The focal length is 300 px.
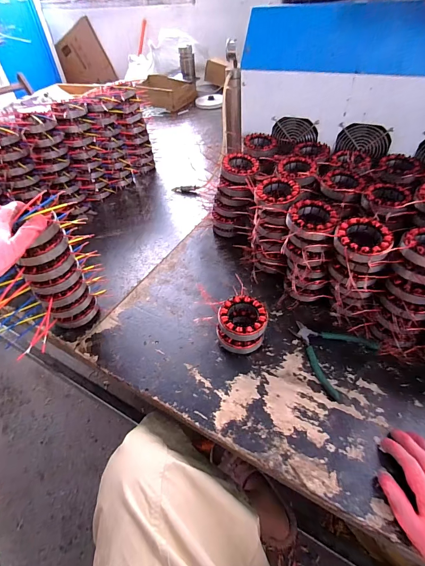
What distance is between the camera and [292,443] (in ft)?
1.44

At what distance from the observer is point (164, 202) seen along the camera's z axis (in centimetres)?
91.3

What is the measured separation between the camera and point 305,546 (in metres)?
0.77

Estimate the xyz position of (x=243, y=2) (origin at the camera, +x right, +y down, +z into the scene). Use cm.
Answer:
(17.7, -161.9, 172.2)

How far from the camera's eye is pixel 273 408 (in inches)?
18.77

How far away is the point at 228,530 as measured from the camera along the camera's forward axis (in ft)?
1.45

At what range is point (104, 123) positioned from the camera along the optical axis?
0.84m

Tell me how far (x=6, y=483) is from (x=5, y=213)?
916mm

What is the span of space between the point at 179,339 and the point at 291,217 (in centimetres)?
30.6

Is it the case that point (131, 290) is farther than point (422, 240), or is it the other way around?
point (131, 290)

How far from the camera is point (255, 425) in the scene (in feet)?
1.51

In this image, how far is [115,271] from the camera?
716 mm

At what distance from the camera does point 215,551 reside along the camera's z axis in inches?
17.29

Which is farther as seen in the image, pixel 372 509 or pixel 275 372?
pixel 275 372

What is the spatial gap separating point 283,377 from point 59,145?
76.5 centimetres

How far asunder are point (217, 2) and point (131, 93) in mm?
1456

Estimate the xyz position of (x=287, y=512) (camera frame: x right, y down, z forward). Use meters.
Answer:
(0.167, 0.512, 0.670)

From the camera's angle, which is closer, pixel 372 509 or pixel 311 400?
pixel 372 509

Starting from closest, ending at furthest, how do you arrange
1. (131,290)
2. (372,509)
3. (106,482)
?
(372,509)
(106,482)
(131,290)

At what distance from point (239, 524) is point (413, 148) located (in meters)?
0.78

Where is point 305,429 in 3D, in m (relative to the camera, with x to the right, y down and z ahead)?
(0.140, 0.221, 0.451)

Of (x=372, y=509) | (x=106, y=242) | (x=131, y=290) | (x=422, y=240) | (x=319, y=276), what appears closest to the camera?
(x=372, y=509)

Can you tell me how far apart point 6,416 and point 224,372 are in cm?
97.2
